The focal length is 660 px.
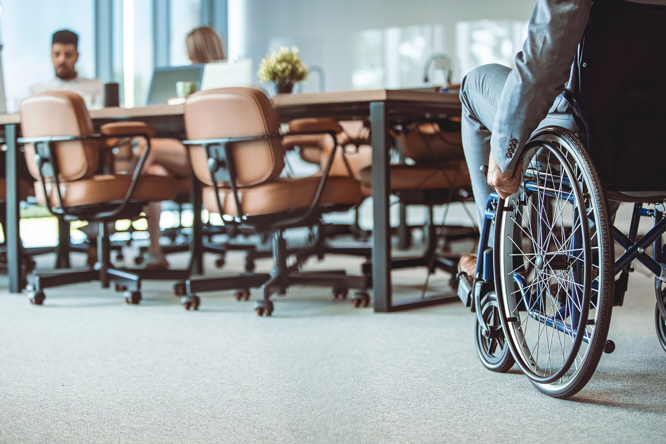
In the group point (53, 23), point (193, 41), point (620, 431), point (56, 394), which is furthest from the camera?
point (53, 23)

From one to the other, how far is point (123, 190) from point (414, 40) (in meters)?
5.80

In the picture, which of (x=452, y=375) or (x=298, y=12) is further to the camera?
(x=298, y=12)

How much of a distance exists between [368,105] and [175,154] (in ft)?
5.56

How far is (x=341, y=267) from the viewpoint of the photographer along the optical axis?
12.6 ft

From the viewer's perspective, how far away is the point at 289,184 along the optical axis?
94.9 inches

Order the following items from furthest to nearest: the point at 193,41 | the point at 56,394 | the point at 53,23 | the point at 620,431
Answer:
the point at 53,23, the point at 193,41, the point at 56,394, the point at 620,431

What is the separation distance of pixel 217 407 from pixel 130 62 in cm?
586

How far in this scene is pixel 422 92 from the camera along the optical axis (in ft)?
8.28

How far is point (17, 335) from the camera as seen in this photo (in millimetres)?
2207

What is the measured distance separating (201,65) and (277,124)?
1510mm

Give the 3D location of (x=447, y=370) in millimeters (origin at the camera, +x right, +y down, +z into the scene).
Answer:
(293, 380, 1694)

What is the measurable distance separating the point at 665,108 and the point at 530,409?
0.69 meters

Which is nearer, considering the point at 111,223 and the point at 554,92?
the point at 554,92

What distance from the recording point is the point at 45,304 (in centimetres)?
280

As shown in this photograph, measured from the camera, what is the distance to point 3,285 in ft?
11.1

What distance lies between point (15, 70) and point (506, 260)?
17.9 ft

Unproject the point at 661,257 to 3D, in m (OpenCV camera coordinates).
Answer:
(0.83, 0.09, 1.67)

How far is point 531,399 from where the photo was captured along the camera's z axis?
145cm

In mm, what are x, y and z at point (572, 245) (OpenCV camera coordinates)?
(540, 54, 1497)

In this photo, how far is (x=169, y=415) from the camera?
1407 millimetres

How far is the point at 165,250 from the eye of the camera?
3.85 metres

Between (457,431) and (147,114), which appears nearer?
(457,431)
